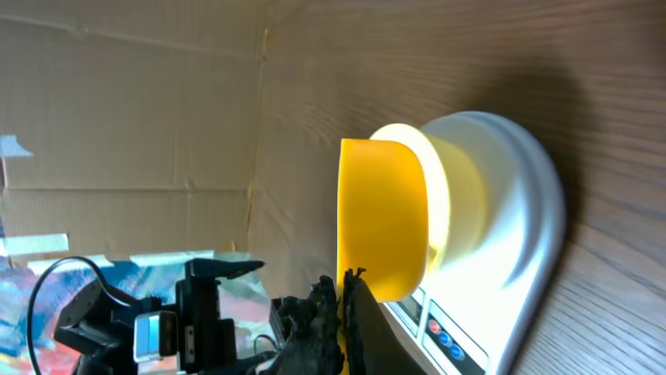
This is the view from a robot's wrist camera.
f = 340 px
(1) What is the distance between the spot at (385, 234) and the spot at (319, 77), measured point to point, in centimeters? Leave out the unit.
Solution: 51
(2) If I drew a straight line from the spot at (315, 207) to the spot at (198, 341), how long would it be, in centimeters? Leave out the unit.
Solution: 28
(3) The spot at (549, 270) vs the spot at (315, 207): is the first one farther from the camera? True or false?
Solution: false
(4) How much farther into the scene does the spot at (175, 239) lie than the spot at (385, 234), in centimeters? Leave out the unit.
Solution: 89
(5) Tell me which of the spot at (319, 77) and the spot at (570, 219) is more distant from the lens.
Solution: spot at (319, 77)
(6) What's the camera depth reading for the spot at (198, 341), in centimeters? Leave out the unit.
Solution: 37
